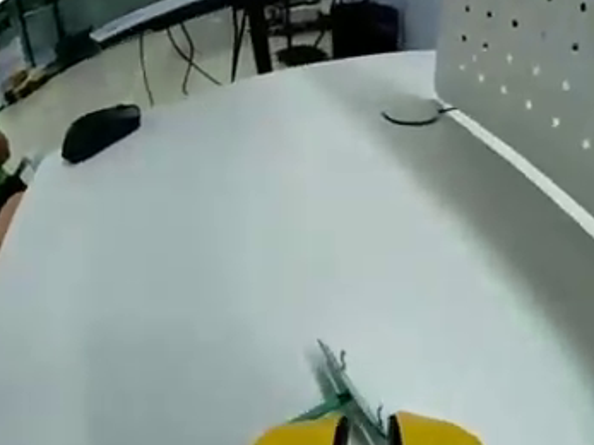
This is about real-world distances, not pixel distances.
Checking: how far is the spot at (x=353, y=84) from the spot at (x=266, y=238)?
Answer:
23.7 centimeters
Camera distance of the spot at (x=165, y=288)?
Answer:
18.5 centimeters
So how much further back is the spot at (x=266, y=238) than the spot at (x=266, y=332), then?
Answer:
4.6 centimeters
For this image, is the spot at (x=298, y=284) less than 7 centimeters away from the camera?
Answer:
nope
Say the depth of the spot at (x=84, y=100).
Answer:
330.1 centimeters
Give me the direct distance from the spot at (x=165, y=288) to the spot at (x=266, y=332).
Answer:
6.6 centimeters
